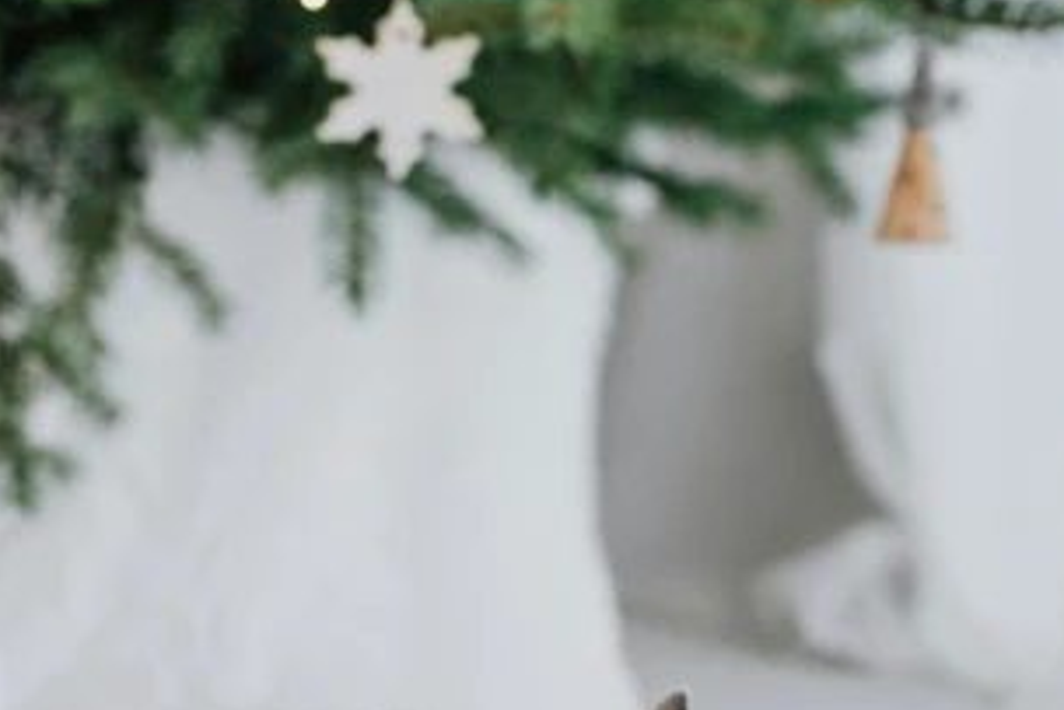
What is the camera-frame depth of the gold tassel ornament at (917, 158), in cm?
170.6
